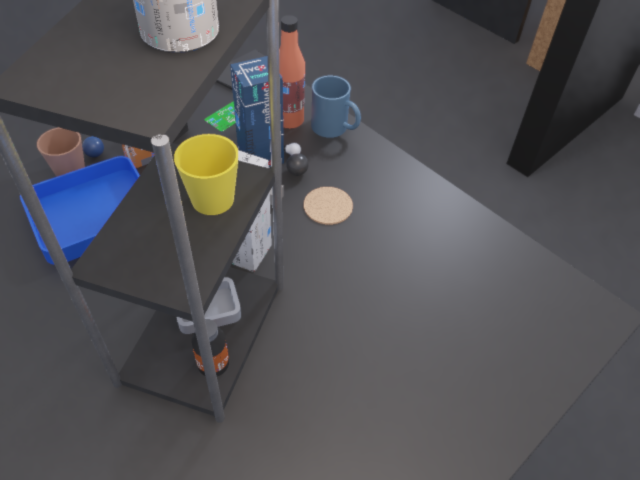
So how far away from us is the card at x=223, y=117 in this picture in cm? Around 131.9 centimetres
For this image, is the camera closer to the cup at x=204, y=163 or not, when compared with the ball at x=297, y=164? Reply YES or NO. YES
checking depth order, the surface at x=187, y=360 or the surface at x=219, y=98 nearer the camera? The surface at x=187, y=360
